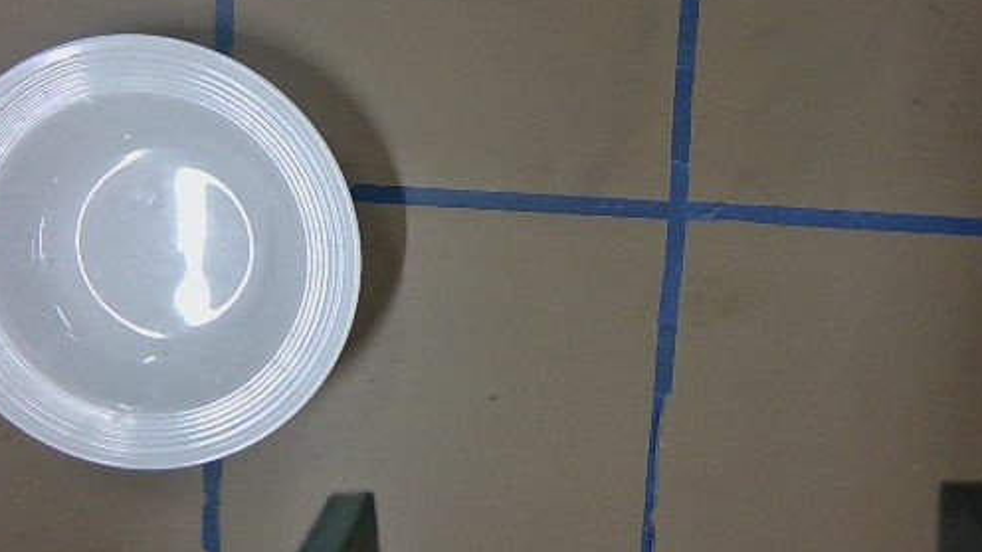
The plate near x=155, y=236 — depth?
Answer:
48.8 cm
Left or right: where is the plate near x=155, y=236 relative to the jaws?
Answer:
Left
